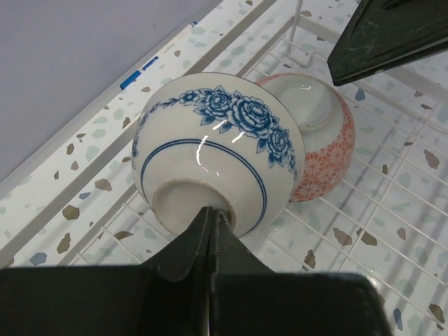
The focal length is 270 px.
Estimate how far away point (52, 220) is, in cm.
27.2
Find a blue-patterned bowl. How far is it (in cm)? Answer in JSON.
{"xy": [218, 143], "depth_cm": 13.3}
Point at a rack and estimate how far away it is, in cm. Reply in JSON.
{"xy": [376, 227], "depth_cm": 26.1}
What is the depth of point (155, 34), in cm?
36.4
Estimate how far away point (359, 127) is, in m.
0.304
